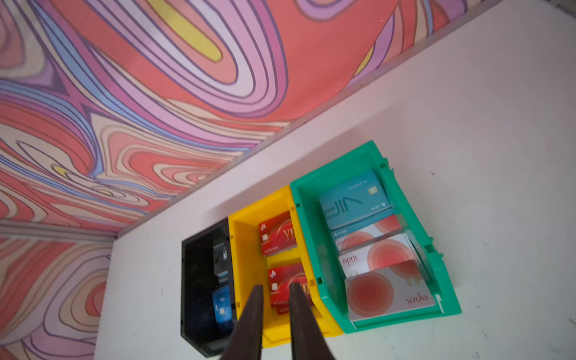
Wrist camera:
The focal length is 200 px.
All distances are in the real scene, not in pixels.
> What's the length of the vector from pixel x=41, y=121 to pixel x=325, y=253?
526 millimeters
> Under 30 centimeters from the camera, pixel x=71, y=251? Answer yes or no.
no
